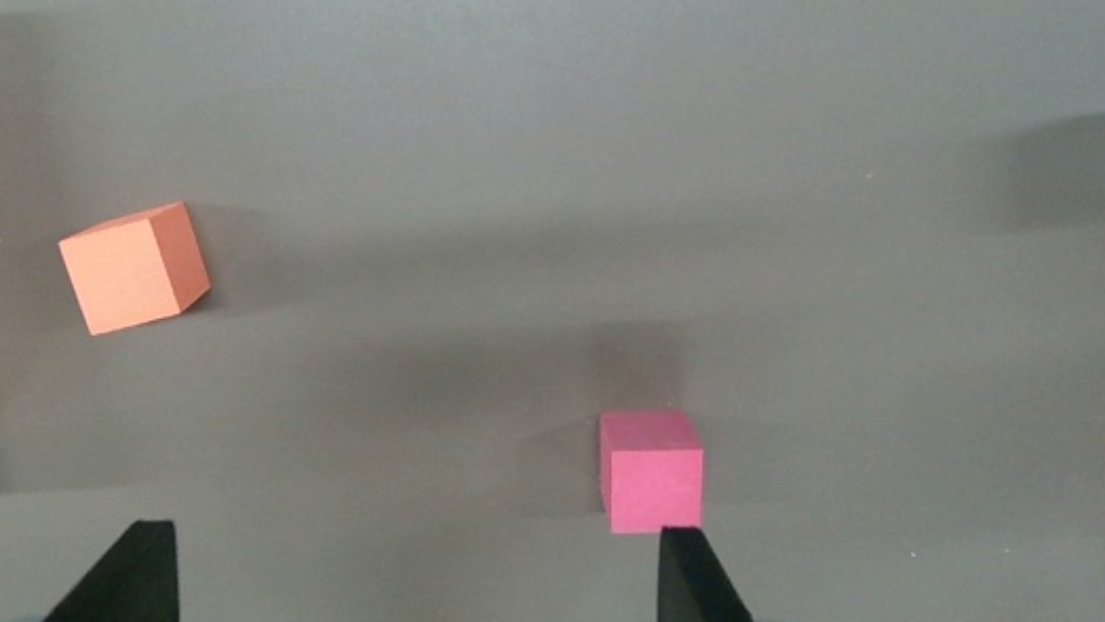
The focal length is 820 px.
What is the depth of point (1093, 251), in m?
0.546
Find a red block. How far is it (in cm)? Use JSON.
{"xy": [650, 448], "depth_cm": 52.5}
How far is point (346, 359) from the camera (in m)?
0.570
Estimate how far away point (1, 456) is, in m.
0.591
